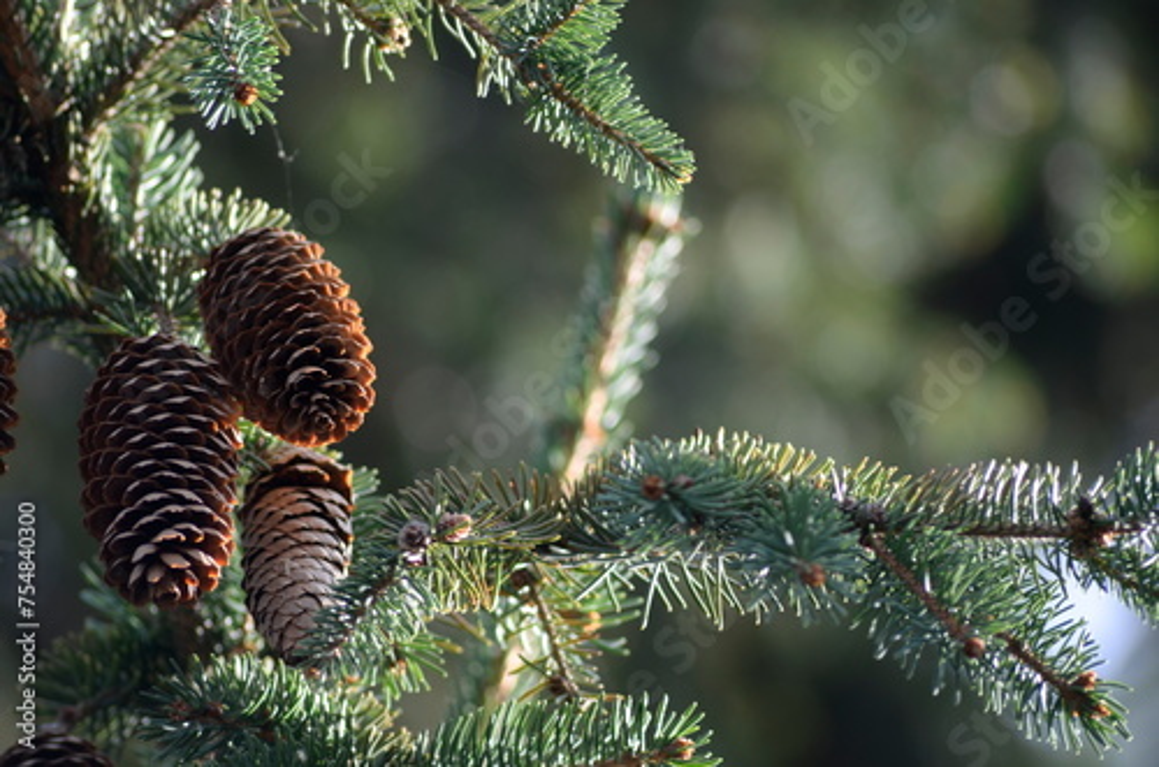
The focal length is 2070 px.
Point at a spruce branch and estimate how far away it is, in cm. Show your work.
Pixel: (615, 327)
Edges: (566, 480), (657, 195)
Size in pixels = √((657 - 566)² + (480 - 195)²) = 299 px
True size ≈ 11.1 cm
Depth = focal length × true size / size in pixels = 2070 × 11.1 / 299 = 76.8 cm
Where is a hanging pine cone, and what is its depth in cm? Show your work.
Pixel: (161, 469)
Edges: (156, 337), (165, 605)
Size in pixels = √((165 - 156)² + (605 - 337)²) = 268 px
True size ≈ 7.7 cm
Depth = focal length × true size / size in pixels = 2070 × 7.7 / 268 = 59.5 cm
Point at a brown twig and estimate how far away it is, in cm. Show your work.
Pixel: (555, 647)
Edges: (531, 580), (571, 698)
Size in pixels = √((571 - 531)² + (698 - 580)²) = 125 px
True size ≈ 3.8 cm
Depth = focal length × true size / size in pixels = 2070 × 3.8 / 125 = 62.9 cm
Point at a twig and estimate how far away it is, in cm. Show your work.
Pixel: (617, 325)
Edges: (573, 483), (654, 205)
Size in pixels = √((654 - 573)² + (483 - 205)²) = 290 px
True size ≈ 10.7 cm
Depth = focal length × true size / size in pixels = 2070 × 10.7 / 290 = 76.4 cm
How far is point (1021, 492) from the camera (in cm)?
57.5
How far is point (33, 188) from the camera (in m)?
0.666
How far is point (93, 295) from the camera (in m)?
0.654
